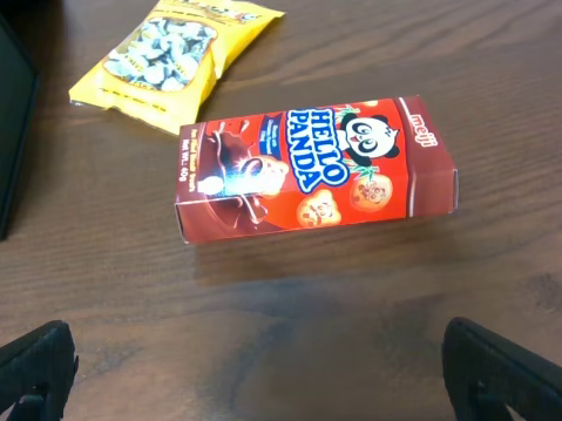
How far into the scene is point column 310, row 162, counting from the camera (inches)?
7.7 inches.
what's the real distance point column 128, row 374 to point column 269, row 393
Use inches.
2.8 inches.
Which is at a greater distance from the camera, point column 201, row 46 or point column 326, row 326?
Point column 201, row 46.
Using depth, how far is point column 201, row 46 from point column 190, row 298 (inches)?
7.6 inches.
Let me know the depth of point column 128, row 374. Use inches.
7.2 inches.
